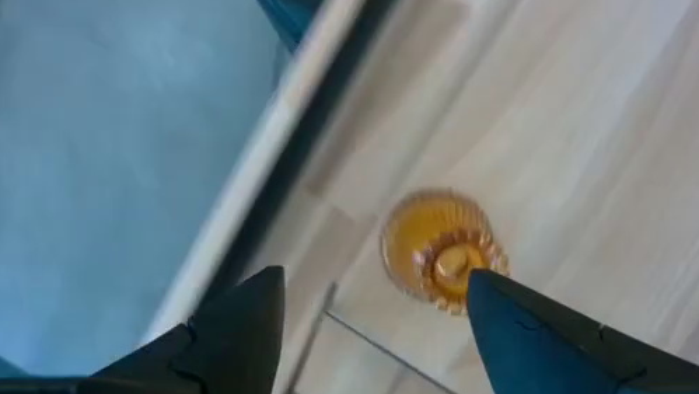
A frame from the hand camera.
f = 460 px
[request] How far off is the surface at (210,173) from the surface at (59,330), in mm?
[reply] About 615 millimeters, straight-line.
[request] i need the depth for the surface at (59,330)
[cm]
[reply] Roughly 121 centimeters.
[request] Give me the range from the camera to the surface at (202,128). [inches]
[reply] I'd say 46 inches.
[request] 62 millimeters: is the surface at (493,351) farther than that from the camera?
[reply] yes
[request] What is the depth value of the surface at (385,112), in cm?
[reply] Estimated at 33 centimeters.
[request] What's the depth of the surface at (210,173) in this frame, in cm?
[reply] The camera is 118 centimeters from the surface at (210,173).
